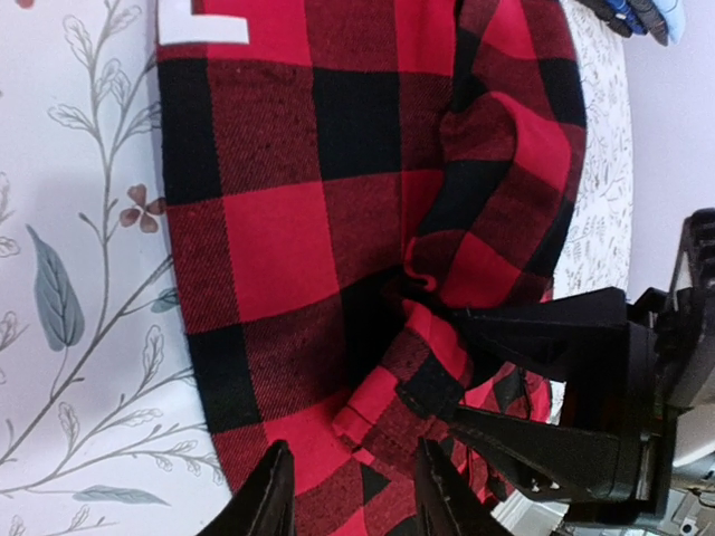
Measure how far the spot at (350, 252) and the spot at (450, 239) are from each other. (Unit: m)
The spot at (450, 239) lies at a distance from the spot at (350, 252) of about 0.045 m.
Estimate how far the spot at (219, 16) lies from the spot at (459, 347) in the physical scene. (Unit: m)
The real-world distance between the spot at (459, 347) and the spot at (219, 16) is approximately 0.141 m.
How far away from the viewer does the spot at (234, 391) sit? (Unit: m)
The distance between the lens and the spot at (234, 391) is 0.115 m.
